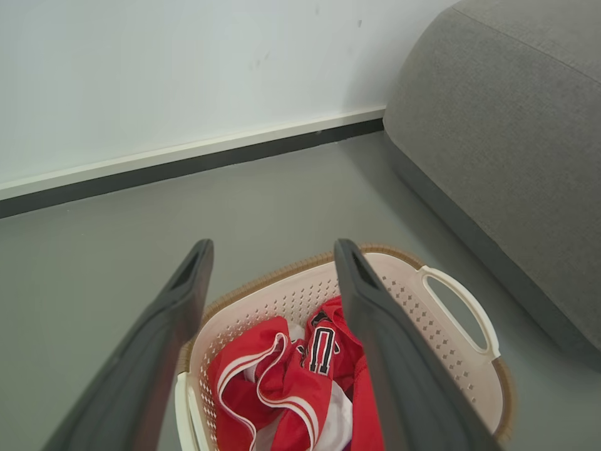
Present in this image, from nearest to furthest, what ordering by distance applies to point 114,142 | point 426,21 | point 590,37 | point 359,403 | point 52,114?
point 359,403, point 590,37, point 52,114, point 114,142, point 426,21

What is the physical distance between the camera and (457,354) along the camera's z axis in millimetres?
343

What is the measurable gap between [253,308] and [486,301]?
0.401m

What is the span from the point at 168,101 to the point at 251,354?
1.443 feet

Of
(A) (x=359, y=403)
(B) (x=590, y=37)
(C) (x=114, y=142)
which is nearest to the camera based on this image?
(A) (x=359, y=403)

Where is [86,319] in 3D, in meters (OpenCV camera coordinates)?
(-0.316, 0.139, 0.412)

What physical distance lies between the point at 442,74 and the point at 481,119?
0.095 metres

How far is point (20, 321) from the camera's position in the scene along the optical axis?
395mm

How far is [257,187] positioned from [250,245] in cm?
14.6

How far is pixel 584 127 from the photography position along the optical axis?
351 millimetres

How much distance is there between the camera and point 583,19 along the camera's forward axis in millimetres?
401

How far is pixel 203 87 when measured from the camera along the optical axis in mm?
522

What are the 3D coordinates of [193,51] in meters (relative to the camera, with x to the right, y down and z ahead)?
(-0.169, -0.277, 0.475)

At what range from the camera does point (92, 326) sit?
1.337 feet

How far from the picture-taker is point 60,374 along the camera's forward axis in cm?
36.2

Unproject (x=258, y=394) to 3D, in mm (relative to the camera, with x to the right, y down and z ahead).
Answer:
(-43, 176, 306)

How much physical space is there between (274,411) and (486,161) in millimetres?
426

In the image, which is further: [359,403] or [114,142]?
[114,142]

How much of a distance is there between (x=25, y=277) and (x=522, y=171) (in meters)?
0.740

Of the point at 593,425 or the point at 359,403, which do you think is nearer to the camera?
the point at 359,403

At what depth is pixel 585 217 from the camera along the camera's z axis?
14.13 inches

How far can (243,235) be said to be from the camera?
1.789ft

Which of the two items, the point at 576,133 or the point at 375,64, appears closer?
the point at 576,133
